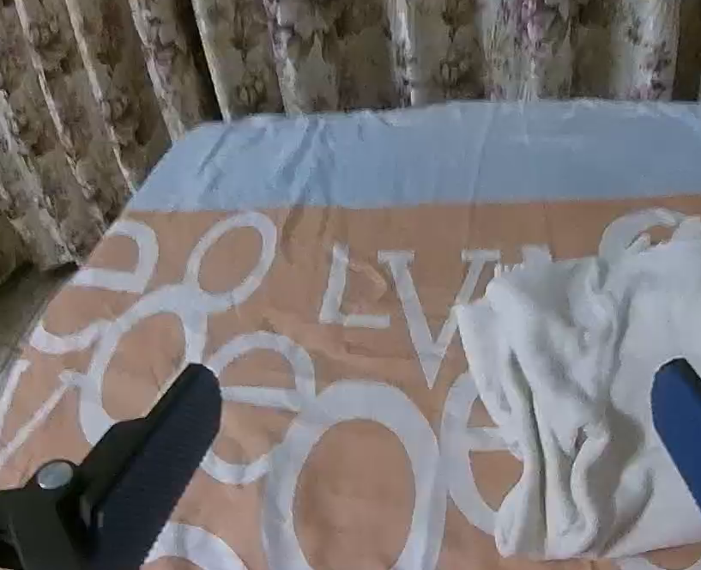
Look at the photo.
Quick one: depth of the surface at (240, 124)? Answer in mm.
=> 770
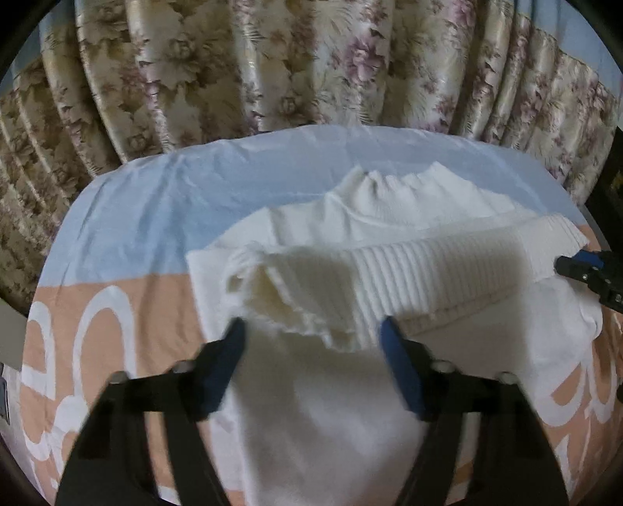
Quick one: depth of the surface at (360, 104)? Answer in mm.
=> 428
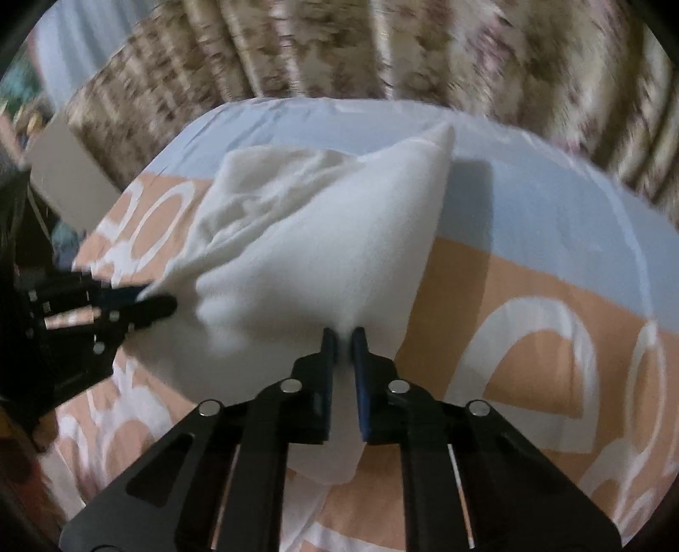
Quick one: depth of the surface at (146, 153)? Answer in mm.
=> 1120
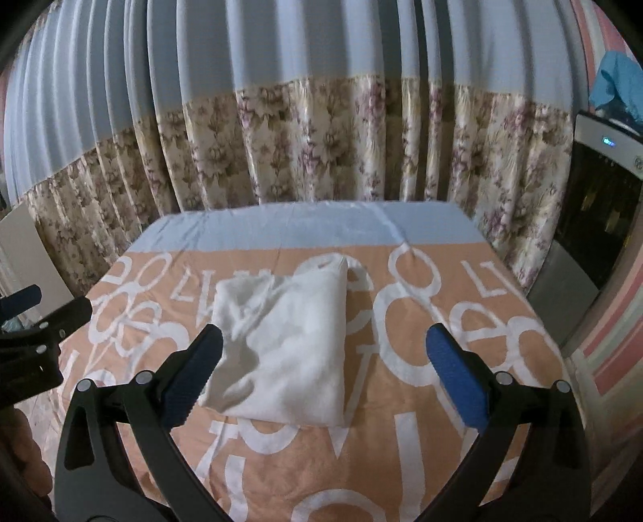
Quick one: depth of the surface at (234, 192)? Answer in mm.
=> 966
